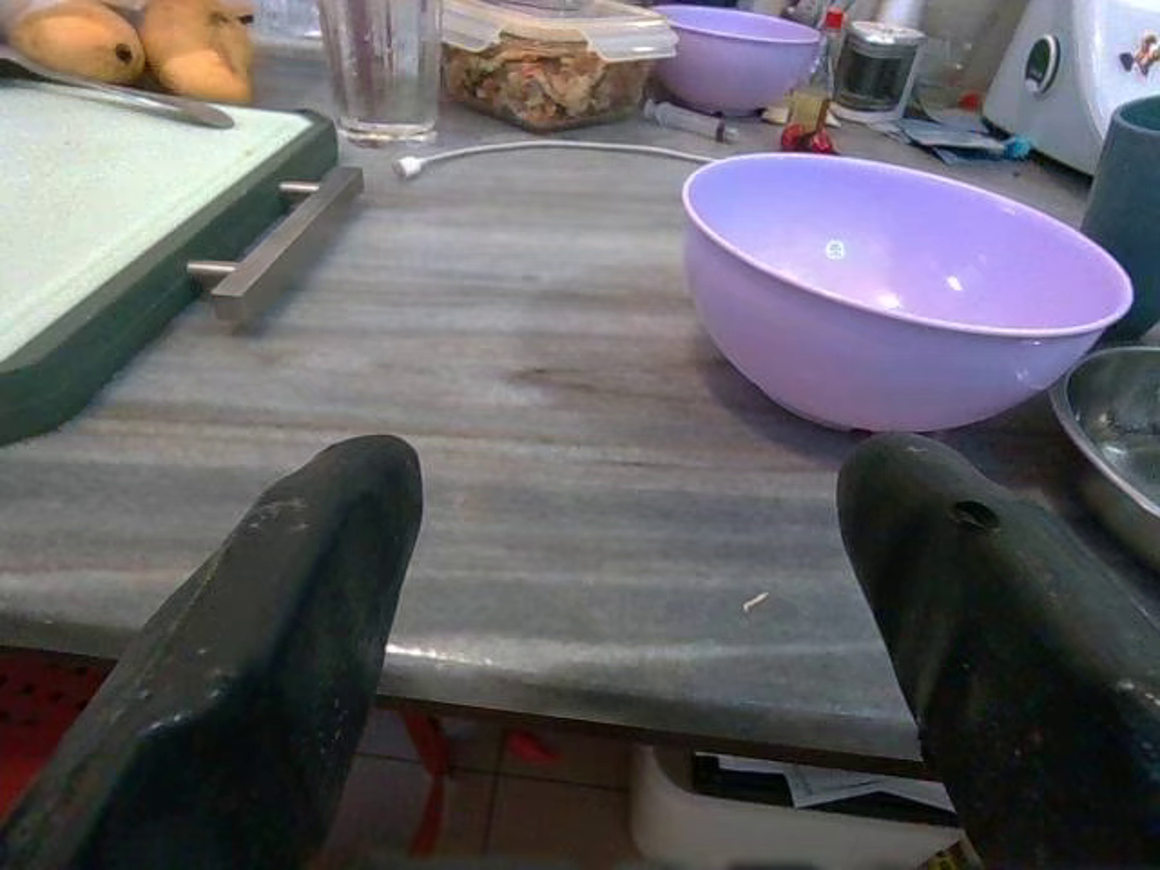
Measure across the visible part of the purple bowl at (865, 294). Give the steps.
True size: about 11.1 cm
Edge pixels: (688, 276), (1117, 321)
Size in the image = sqrt((1117 - 688)^2 + (321 - 276)^2) = 431 px
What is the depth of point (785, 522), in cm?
19.6
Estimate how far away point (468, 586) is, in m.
0.171
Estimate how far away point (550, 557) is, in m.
0.180
